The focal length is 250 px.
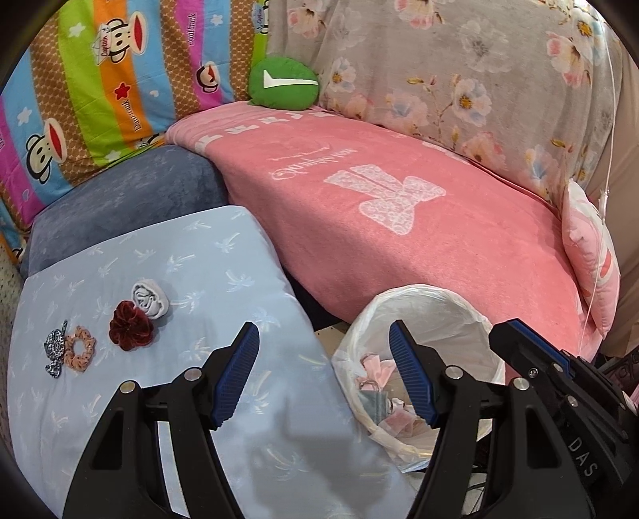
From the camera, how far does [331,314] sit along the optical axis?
53.9 centimetres

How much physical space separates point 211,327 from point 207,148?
60.2cm

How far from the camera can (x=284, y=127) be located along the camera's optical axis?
29.71 inches

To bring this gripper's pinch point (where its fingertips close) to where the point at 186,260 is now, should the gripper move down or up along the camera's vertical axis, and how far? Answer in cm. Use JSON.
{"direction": "up", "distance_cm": 3.6}

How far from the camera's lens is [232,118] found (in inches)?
31.76

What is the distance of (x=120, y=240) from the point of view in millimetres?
374

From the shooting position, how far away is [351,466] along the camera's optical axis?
19.3 cm

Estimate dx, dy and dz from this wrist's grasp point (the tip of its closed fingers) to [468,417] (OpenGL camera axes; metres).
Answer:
(0.044, -0.013, 0.076)

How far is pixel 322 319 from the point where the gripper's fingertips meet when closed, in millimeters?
469

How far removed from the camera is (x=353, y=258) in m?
0.438

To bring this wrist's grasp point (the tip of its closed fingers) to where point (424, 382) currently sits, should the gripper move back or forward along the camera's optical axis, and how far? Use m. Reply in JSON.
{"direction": "back", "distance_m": 0.054}

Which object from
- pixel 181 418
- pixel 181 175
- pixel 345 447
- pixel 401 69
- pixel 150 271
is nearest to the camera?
pixel 181 418

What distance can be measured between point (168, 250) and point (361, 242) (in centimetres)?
34.4

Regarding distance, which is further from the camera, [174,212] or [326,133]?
[326,133]

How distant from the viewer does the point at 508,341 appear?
0.326ft

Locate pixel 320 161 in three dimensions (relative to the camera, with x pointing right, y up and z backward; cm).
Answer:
(-1.1, 24.9, -57.5)

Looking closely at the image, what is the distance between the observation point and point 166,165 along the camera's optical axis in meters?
0.641

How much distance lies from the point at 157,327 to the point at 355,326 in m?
0.271

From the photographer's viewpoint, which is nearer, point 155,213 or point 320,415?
point 320,415

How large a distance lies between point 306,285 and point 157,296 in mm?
350

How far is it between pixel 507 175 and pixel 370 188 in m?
0.623

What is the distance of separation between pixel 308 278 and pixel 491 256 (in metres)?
0.395

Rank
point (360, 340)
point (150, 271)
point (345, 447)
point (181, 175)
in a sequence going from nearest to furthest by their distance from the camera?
1. point (345, 447)
2. point (360, 340)
3. point (150, 271)
4. point (181, 175)

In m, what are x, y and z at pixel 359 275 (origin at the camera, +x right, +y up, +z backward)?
(0.062, -0.026, -0.444)

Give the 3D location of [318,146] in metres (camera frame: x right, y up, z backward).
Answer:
(-0.020, 0.327, -0.648)

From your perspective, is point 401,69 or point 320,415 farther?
point 401,69

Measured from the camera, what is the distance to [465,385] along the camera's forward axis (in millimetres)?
68
